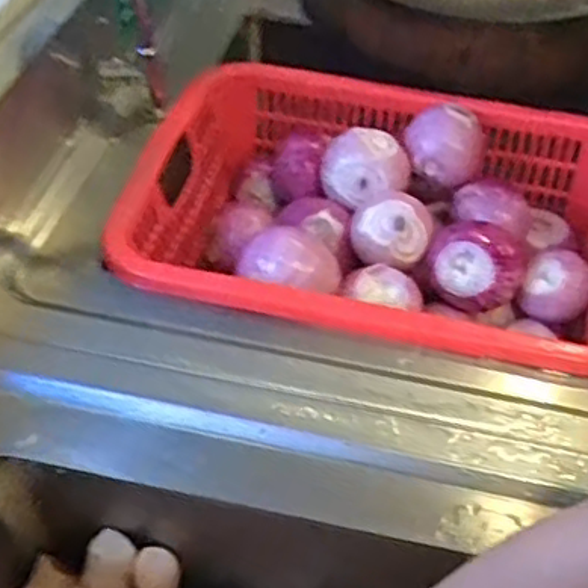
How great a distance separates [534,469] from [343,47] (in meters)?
0.63

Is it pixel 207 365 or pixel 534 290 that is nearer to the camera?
pixel 207 365

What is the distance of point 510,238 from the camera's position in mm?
847

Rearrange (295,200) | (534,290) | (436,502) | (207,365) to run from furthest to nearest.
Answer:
(295,200) > (534,290) > (207,365) > (436,502)

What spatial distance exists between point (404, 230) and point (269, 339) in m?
0.20

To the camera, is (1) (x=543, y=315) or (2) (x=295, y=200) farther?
(2) (x=295, y=200)

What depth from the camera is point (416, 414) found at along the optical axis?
0.67 m

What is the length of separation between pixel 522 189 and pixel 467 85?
182mm

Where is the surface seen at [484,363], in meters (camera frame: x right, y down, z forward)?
(0.166, 0.061, 0.722)

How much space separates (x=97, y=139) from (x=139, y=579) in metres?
0.46

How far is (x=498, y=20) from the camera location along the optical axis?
0.92 metres

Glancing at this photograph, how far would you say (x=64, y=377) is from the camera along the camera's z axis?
708 mm

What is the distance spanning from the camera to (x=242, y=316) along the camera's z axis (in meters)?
0.76

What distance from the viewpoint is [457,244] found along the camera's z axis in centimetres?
80.9

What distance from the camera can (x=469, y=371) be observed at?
28.17 inches

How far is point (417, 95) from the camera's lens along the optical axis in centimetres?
94.2

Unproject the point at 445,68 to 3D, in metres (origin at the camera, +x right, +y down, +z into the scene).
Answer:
(0.190, -0.282, 1.049)

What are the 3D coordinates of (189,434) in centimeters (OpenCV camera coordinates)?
(-8.2, 11.1, 67.0)

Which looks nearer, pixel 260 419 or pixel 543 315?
pixel 260 419

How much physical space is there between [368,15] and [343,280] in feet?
1.20

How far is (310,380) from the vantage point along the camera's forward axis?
0.71 m

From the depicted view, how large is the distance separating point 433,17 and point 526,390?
1.541 feet

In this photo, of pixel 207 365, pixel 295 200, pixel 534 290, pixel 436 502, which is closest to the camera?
pixel 436 502
